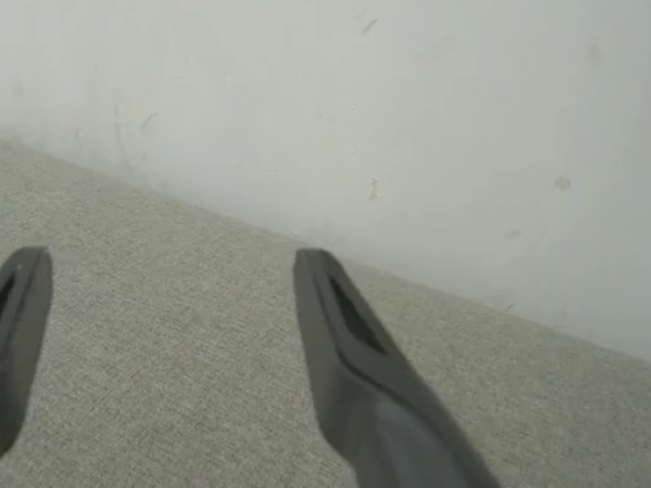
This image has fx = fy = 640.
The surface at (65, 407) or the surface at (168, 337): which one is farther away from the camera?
the surface at (168, 337)
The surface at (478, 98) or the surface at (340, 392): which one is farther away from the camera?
the surface at (478, 98)
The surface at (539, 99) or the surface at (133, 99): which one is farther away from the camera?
the surface at (133, 99)
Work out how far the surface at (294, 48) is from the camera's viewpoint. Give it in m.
0.491 m
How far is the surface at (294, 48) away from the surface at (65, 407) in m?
0.332 m
